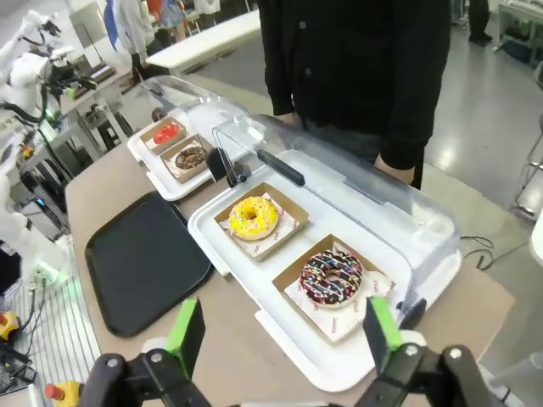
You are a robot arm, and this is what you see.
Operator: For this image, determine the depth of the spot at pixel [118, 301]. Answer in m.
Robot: Approximately 0.585 metres.
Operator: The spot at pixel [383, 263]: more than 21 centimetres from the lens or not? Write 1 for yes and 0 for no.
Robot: 1
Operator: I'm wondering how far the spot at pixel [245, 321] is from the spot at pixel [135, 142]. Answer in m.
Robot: Approximately 0.763 metres.
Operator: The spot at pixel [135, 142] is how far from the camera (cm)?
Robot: Approximately 97.0 centimetres.
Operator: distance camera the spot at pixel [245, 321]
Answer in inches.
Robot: Approximately 18.9 inches.
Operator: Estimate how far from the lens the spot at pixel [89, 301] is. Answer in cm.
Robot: Approximately 59.9 centimetres.
